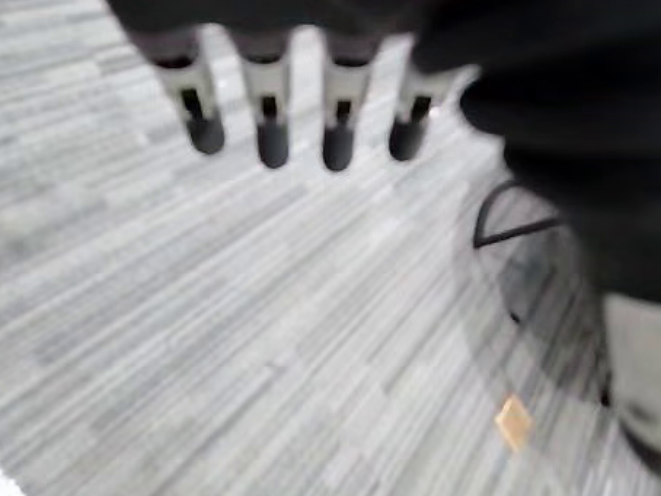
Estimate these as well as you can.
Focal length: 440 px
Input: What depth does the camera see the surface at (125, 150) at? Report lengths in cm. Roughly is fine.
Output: 63 centimetres
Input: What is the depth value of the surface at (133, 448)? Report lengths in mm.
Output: 539 millimetres
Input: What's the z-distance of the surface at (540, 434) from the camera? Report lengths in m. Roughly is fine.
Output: 1.10 metres
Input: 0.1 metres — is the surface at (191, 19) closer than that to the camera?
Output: Yes
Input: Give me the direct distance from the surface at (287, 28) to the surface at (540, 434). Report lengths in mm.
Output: 1255 millimetres
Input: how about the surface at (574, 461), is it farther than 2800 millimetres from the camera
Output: No
